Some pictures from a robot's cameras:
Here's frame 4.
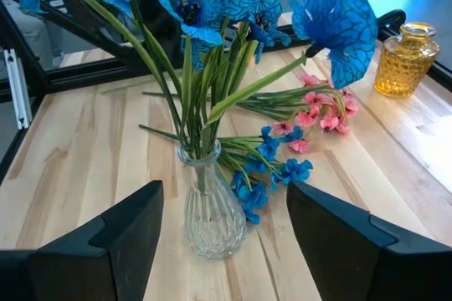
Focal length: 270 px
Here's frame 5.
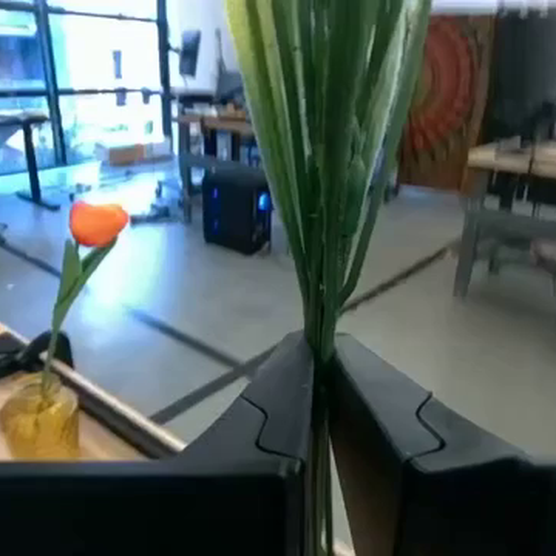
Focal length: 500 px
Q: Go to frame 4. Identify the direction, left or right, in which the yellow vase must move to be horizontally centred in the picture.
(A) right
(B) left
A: B
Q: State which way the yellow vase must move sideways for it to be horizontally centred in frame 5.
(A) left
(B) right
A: B
